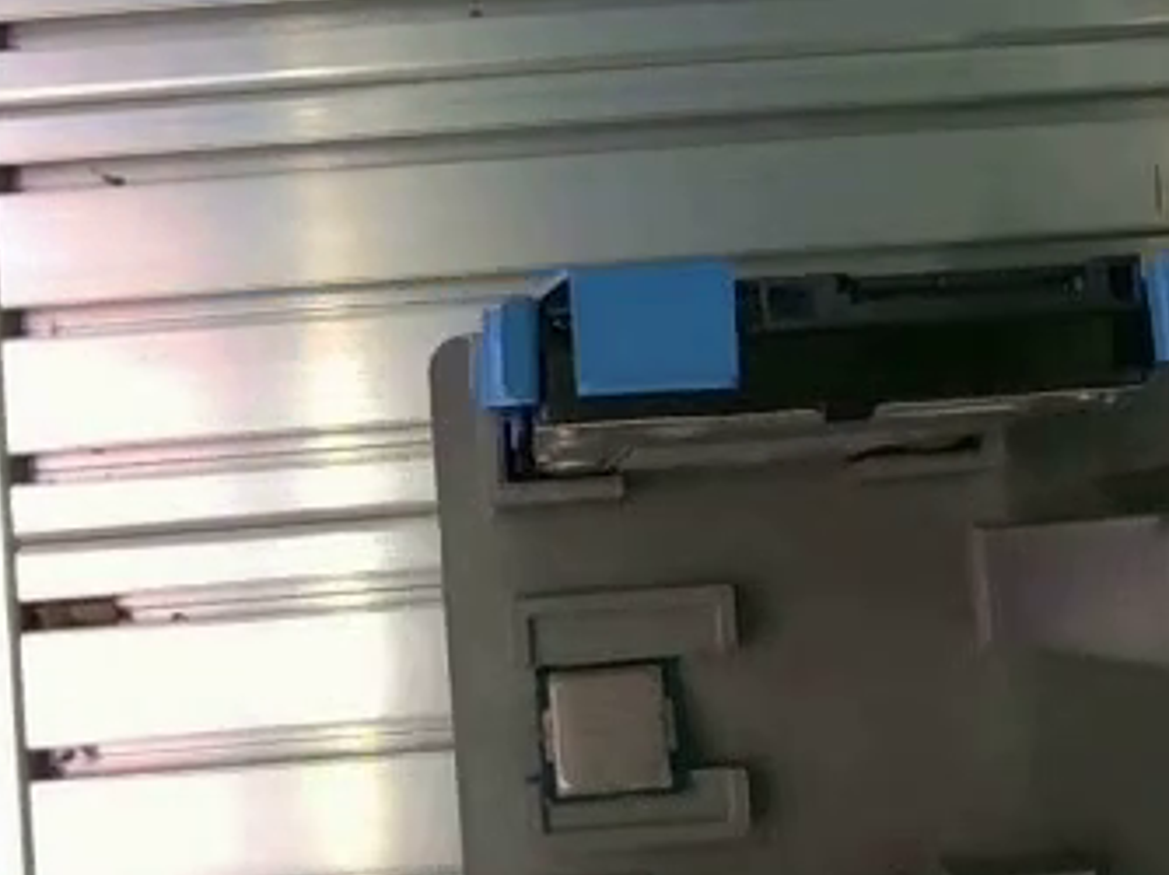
[request] Not the length, the width: how wide is the small silver chip at <607, 726>?
[reply] 1.2 inches
[request] Find the depth of the small silver chip at <607, 726>.
[reply] The depth is 14.1 inches.
